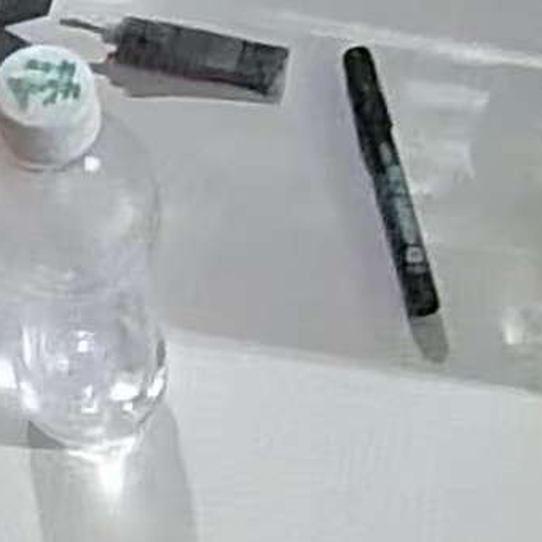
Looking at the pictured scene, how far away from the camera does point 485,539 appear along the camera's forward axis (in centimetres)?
51.3

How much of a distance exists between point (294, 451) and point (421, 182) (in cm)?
15.3

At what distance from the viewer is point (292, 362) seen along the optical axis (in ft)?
1.75

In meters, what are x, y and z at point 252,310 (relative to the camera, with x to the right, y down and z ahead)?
(-0.009, 0.019, 0.576)

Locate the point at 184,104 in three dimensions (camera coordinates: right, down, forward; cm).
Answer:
(-4.4, -8.3, 61.5)

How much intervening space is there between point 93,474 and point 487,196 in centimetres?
23.4

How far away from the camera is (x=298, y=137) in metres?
0.61

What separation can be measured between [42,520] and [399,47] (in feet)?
1.00

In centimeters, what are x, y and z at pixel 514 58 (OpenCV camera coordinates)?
(12.2, -10.7, 64.3)

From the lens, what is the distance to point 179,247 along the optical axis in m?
0.60

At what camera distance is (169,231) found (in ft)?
1.96

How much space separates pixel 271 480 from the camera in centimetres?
51.6

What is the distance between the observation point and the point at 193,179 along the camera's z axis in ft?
1.99

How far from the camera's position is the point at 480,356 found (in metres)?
0.55

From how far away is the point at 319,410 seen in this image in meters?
0.53

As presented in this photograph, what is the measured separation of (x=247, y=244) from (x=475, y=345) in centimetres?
11.9
